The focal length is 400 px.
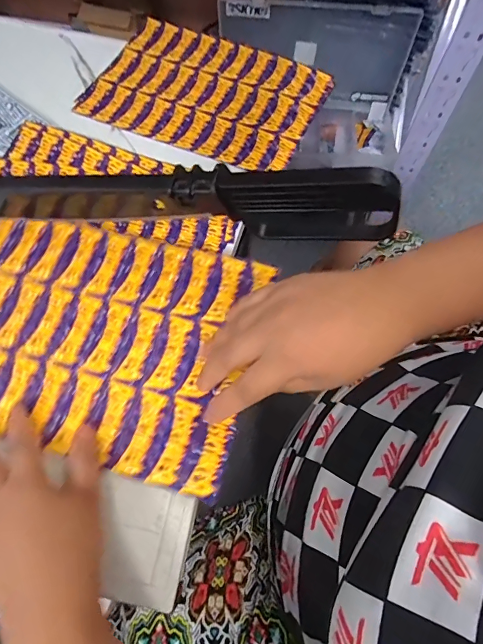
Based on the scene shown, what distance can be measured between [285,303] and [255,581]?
270mm

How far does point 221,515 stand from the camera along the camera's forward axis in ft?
1.423

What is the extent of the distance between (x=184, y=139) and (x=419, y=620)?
45.0 centimetres

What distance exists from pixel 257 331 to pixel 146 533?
6.12 inches

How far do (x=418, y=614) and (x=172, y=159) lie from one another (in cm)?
42.7

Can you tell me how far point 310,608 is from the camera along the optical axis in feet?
0.943

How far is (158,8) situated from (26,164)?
33.26 inches

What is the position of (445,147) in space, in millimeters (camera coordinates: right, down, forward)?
(550, -471, 1071)

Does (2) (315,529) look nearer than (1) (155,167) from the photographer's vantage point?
Yes

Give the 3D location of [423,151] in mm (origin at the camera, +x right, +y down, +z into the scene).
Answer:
(322, -301, 700)

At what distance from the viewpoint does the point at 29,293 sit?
33.1cm

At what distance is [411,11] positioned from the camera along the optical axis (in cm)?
71.1

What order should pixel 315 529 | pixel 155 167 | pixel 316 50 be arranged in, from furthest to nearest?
pixel 316 50 → pixel 155 167 → pixel 315 529

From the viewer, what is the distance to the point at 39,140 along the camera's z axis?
1.380 ft

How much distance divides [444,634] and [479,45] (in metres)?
0.673

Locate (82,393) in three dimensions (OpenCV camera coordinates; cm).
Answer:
(-12.0, 5.4, 30.0)

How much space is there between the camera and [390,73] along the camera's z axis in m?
0.823

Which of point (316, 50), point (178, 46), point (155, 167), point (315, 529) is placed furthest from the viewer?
point (316, 50)

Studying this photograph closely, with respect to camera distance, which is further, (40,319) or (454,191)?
(454,191)

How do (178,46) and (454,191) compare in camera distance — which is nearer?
(178,46)

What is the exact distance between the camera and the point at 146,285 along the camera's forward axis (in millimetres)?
329

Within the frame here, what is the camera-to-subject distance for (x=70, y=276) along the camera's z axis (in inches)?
13.30

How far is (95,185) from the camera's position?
0.280m
